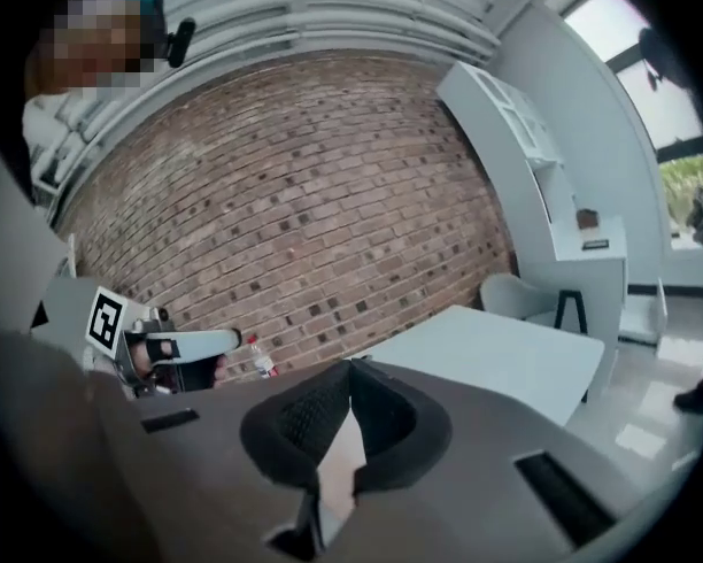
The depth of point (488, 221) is 811 millimeters.
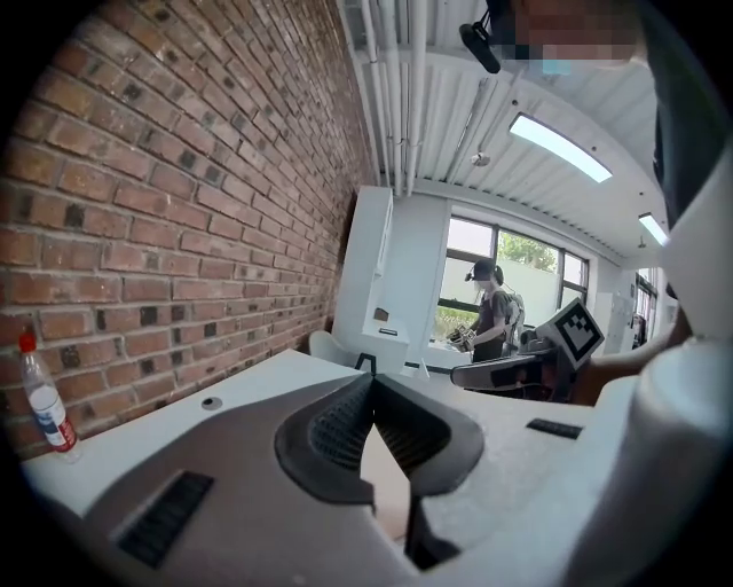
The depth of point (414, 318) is 2552 millimeters.
